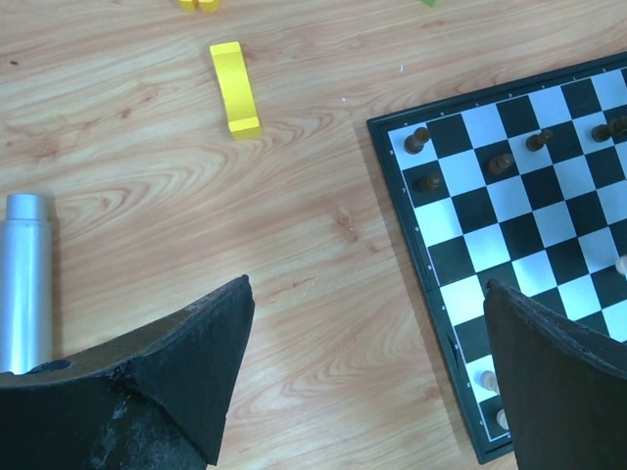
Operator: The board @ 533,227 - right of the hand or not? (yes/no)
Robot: yes
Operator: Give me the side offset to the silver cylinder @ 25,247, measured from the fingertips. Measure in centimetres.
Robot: left by 25.6 cm
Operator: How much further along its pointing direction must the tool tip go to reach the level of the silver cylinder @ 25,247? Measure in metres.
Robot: 0.110 m
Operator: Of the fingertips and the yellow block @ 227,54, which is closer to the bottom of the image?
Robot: the fingertips
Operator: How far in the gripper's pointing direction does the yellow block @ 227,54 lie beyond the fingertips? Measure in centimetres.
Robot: 26.1 cm
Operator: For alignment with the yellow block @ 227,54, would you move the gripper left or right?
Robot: left
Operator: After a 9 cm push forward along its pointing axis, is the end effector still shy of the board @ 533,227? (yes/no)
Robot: yes
